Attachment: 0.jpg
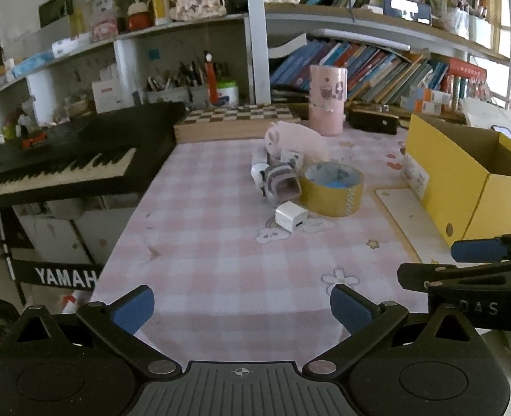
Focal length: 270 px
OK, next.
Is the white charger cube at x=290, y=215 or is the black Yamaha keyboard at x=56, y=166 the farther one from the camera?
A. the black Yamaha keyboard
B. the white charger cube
A
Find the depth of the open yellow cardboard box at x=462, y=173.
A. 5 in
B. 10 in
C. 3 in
B
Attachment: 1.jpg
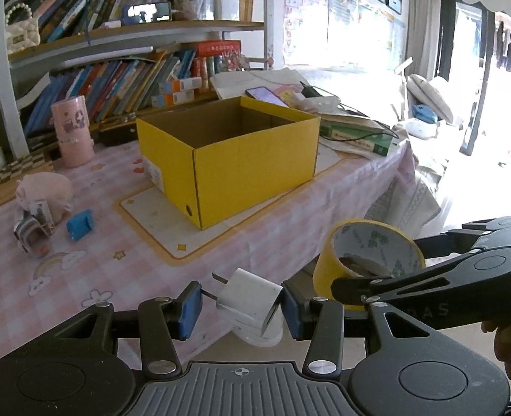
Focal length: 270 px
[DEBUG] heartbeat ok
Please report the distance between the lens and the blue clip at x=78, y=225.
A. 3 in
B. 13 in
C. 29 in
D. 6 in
B
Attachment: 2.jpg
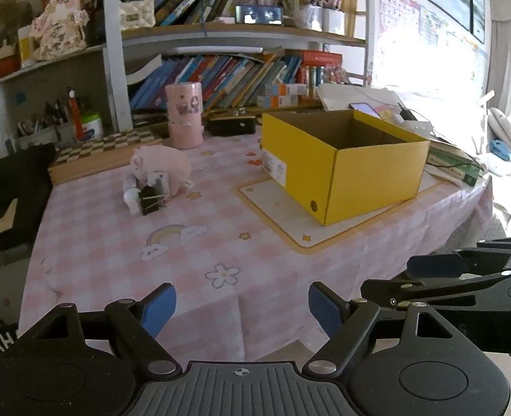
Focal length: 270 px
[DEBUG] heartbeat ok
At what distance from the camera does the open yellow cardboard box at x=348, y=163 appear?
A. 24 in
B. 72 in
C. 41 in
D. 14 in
D
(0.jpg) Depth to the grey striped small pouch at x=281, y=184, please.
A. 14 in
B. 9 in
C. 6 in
A
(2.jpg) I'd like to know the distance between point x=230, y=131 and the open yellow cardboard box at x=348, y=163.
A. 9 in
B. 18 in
B
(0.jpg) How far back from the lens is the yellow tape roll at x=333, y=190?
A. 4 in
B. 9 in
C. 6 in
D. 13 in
D
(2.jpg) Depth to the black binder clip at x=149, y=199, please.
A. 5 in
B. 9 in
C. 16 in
C
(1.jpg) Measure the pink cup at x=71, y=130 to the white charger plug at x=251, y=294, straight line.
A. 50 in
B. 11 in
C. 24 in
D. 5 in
C
